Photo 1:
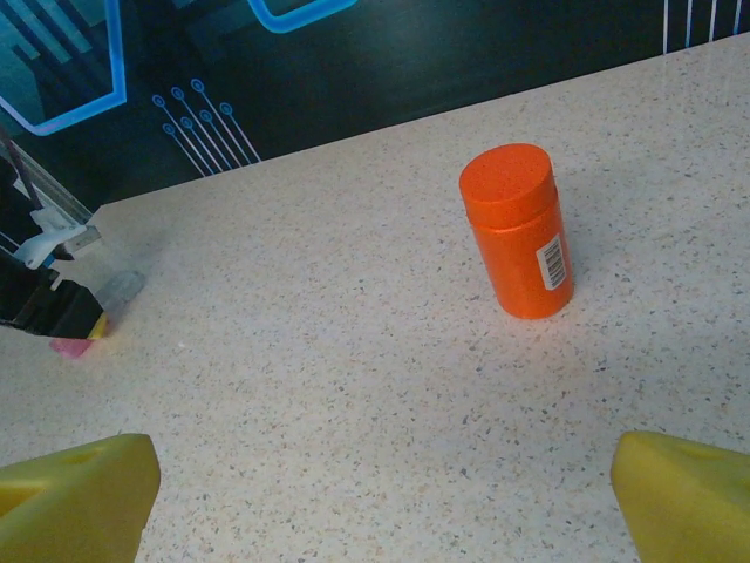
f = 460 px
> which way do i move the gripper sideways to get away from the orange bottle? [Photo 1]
left
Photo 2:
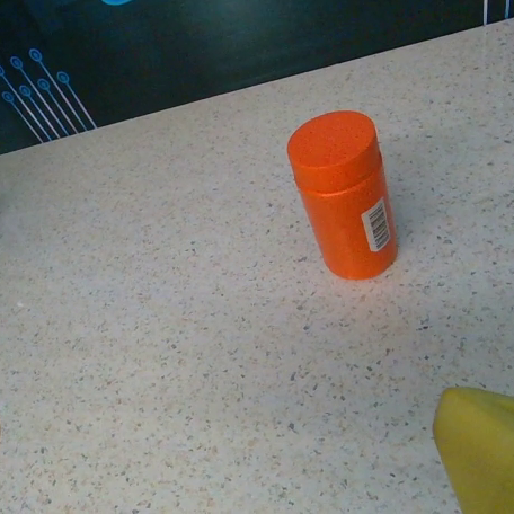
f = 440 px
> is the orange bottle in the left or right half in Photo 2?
right
